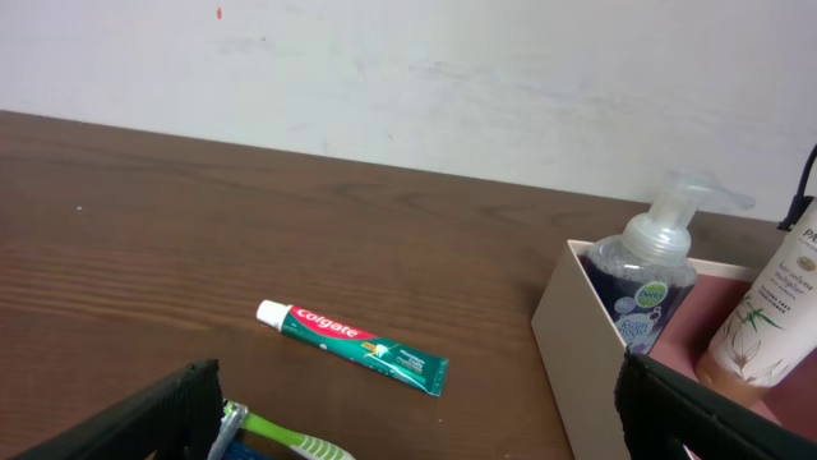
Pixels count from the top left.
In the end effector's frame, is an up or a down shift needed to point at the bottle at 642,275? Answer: Down
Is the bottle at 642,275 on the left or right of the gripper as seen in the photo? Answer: Right
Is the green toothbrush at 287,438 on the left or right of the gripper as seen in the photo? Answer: Left
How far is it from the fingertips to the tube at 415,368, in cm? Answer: 21.1 cm
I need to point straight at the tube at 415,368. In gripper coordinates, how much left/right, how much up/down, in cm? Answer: 0.3 cm right, 14.7 cm down
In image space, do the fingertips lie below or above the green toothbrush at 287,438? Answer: Above
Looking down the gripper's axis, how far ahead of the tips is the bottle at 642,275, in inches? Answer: 6.7 in
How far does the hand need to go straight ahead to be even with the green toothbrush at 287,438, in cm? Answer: 9.0 cm
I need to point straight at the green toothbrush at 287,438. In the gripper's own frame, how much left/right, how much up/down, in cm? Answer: 7.1 cm left, 14.1 cm down
